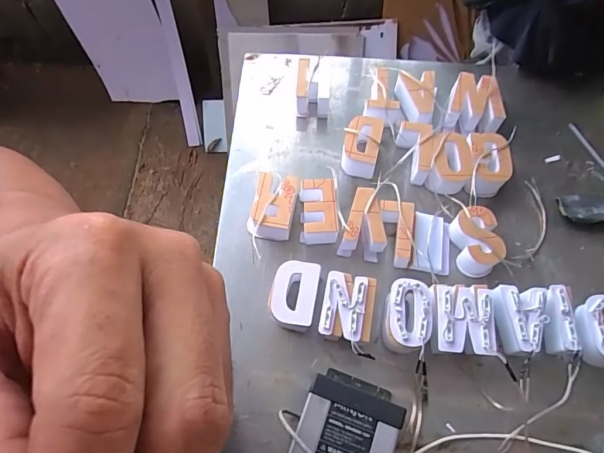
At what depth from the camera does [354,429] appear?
48.1cm

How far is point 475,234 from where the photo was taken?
1.957ft

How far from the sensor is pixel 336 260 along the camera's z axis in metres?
0.62

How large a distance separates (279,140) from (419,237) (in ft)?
0.90

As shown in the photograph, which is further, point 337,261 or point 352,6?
point 352,6

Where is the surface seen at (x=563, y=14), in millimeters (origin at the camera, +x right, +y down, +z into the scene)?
(405, -328, 658)

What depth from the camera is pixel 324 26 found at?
1.47m

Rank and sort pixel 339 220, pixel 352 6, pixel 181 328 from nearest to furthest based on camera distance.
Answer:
1. pixel 181 328
2. pixel 339 220
3. pixel 352 6

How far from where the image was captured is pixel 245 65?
0.78 meters

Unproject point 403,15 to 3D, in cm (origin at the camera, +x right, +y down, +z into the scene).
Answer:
(34.9, -72.4, 145.7)

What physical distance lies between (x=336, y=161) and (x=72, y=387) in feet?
2.08

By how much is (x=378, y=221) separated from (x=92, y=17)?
1.49m

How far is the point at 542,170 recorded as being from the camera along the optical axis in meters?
0.68

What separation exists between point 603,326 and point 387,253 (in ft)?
0.93

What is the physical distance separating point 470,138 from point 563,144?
18.1 cm

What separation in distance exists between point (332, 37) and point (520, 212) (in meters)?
1.04

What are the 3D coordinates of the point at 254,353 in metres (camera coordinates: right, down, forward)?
(-0.063, 0.168, 0.564)

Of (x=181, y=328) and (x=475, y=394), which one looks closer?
(x=181, y=328)

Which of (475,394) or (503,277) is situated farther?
(503,277)

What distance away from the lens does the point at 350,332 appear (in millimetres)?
526

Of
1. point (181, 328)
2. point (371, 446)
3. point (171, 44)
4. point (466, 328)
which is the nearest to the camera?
point (181, 328)

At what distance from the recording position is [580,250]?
0.62 meters

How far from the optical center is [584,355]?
1.774 ft
